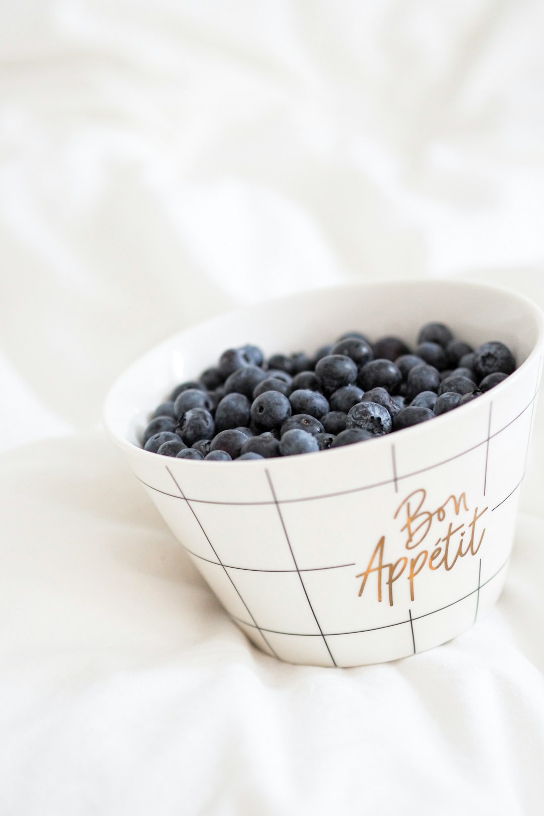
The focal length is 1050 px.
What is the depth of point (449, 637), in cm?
32.3
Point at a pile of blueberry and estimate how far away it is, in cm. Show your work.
Location: (321, 395)
Edge pixels: (145, 431), (514, 359)
Size in the image = √((514 - 145)² + (431 - 359)²) = 376 px
Physical size ≈ 12.0 cm
Depth = focal length · physical size / size in the image = 1050 · 12.0 / 376 = 33.5 cm
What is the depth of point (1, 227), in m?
0.450
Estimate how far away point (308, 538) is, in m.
0.284
